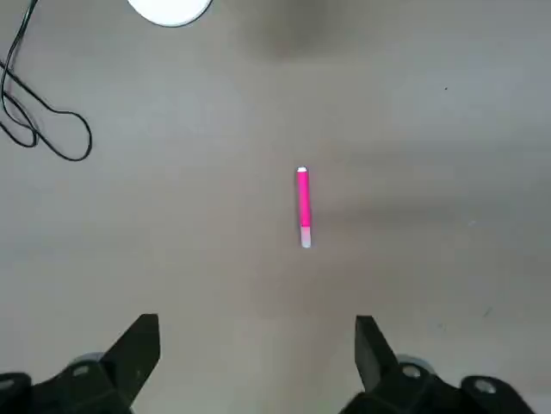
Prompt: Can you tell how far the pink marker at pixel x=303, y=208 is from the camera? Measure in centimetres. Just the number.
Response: 54.6

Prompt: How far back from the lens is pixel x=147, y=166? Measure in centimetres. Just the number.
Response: 54.2

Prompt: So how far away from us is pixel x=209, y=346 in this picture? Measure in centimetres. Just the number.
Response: 61.5

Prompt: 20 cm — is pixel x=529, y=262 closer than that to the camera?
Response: nope

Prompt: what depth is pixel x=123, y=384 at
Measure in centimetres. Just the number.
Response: 11.1

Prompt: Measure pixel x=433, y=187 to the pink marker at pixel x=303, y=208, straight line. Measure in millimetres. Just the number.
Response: 215

